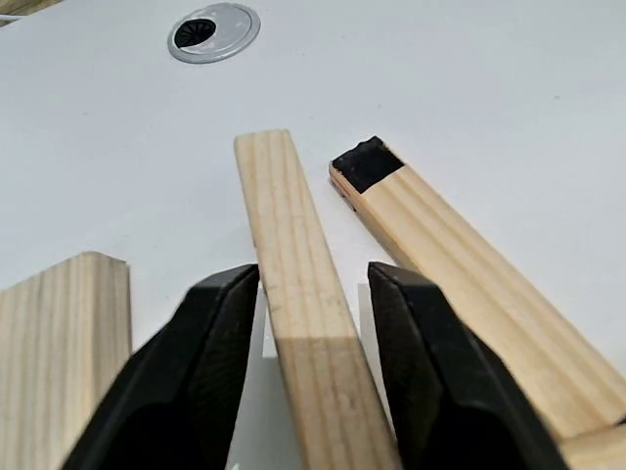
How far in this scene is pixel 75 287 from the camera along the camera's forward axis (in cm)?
10.4

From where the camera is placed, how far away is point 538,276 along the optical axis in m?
0.105

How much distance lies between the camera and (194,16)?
7.79 inches

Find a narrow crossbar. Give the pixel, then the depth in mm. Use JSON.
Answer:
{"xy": [285, 216], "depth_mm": 98}

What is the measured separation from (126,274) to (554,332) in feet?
0.496

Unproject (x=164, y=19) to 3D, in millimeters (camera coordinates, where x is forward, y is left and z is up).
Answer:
(202, 101, 159)

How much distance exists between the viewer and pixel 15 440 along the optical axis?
0.085 metres

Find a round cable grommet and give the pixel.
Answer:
(214, 30)

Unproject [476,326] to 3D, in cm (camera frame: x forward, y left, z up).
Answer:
(9.1, -5.0, -2.3)

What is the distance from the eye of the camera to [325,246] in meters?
0.092

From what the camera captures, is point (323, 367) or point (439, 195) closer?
point (323, 367)

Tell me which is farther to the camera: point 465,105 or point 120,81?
point 120,81

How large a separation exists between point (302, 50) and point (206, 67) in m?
0.057

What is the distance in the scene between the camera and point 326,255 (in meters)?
0.090

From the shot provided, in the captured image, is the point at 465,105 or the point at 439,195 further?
the point at 465,105

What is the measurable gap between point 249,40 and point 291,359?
191mm

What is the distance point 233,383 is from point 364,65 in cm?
16.5

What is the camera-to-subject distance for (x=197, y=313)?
0.070m

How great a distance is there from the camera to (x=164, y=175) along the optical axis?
142 mm
